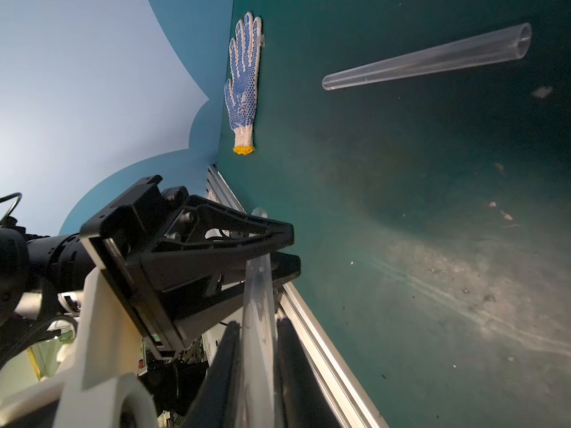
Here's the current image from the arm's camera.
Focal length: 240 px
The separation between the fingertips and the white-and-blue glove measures 42 centimeters.
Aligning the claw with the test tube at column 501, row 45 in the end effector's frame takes 14 centimeters right and 10 centimeters up.
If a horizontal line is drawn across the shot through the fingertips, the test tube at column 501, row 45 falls above it.
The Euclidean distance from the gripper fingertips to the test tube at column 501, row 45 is 20 centimeters.
